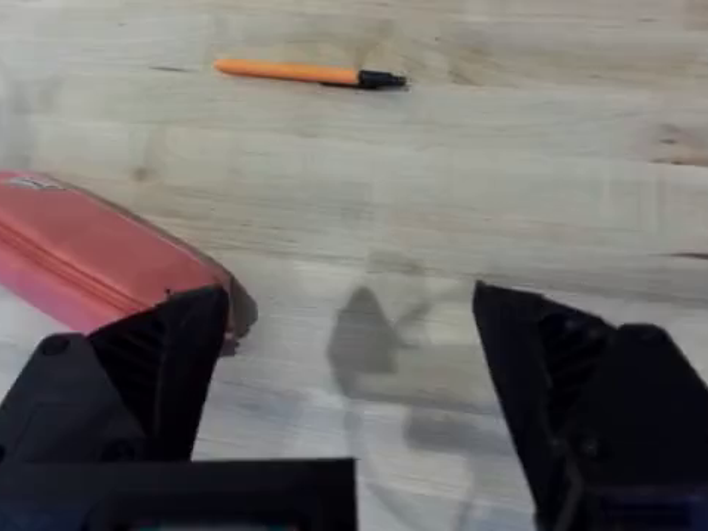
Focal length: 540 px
Of the pink bag located at x=68, y=254 and the spot at pixel x=400, y=342, the one farther from the camera is the spot at pixel x=400, y=342.
Between the pink bag located at x=68, y=254 and the spot at pixel x=162, y=132, the distance is five inches.
The range from the camera to the spot at pixel x=508, y=250 is fourteen inches.
Straight-line distance, the spot at pixel x=214, y=123 to the spot at pixel x=508, y=250: nine inches.
Between the spot at pixel x=400, y=342 and the spot at pixel x=295, y=142, the distance is six inches.
